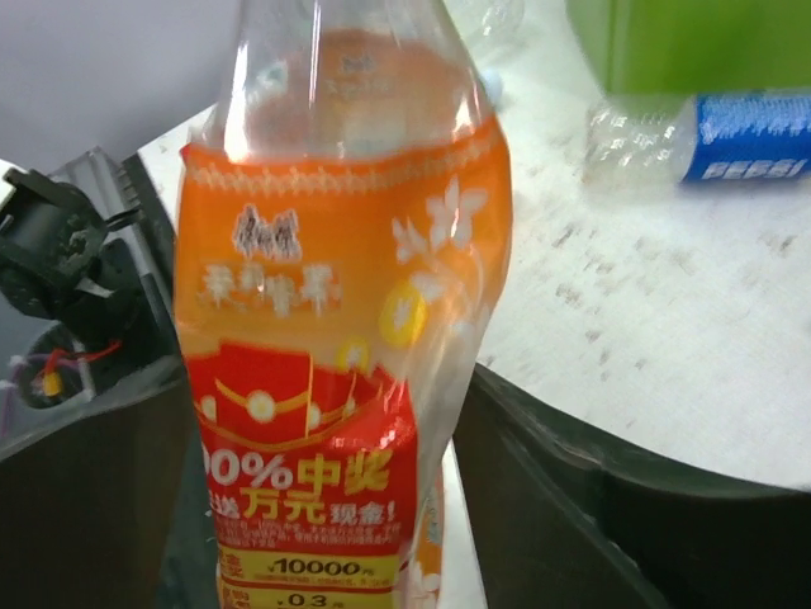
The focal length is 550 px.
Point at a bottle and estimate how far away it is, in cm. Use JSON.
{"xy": [757, 136], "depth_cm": 35.0}
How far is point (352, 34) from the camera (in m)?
0.096
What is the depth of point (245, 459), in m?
0.089
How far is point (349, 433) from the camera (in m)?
0.088
